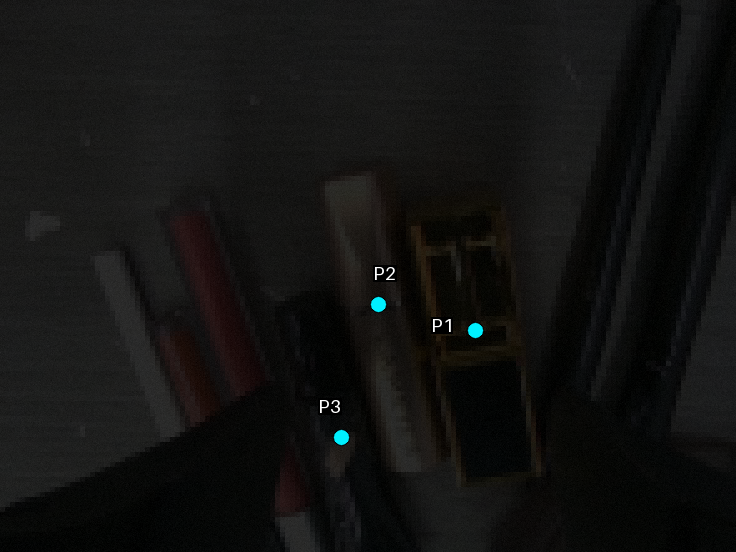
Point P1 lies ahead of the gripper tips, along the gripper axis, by one centimetre.
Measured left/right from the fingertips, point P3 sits two centimetres left.
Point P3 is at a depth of sixteen centimetres.
